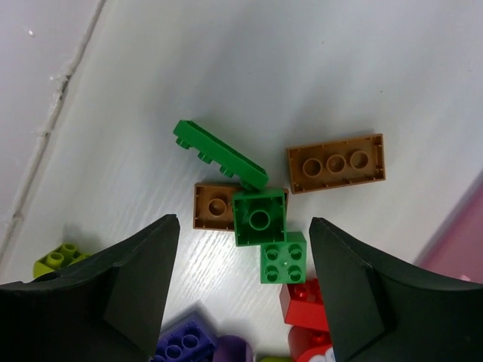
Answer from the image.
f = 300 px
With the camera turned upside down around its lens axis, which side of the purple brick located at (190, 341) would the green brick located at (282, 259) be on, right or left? left
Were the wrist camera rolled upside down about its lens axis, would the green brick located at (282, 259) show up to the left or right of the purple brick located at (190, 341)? left
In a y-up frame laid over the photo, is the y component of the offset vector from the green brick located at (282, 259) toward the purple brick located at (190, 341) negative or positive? negative
